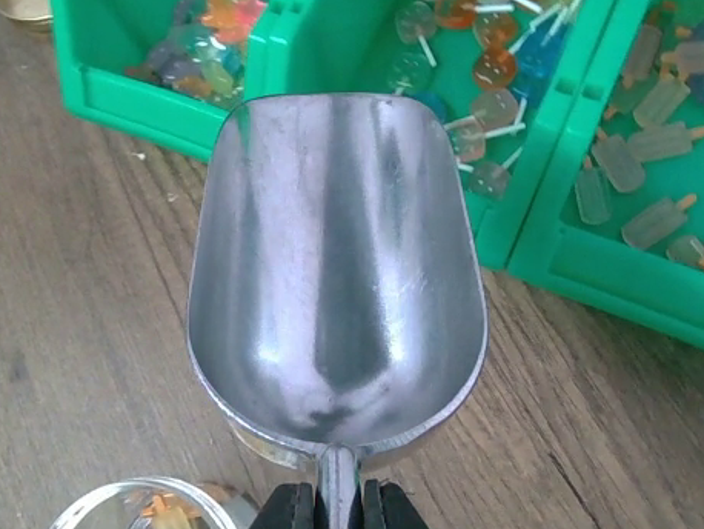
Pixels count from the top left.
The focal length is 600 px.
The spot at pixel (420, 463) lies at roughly 10.3 inches from the camera.
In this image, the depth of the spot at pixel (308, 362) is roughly 4.3 inches.
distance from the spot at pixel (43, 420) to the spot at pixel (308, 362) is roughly 9.6 inches
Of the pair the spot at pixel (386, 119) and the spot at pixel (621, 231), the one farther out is the spot at pixel (621, 231).
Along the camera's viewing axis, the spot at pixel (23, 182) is 13.5 inches out.
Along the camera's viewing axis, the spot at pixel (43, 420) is 11.5 inches out.
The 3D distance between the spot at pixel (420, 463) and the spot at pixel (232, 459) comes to 3.4 inches.
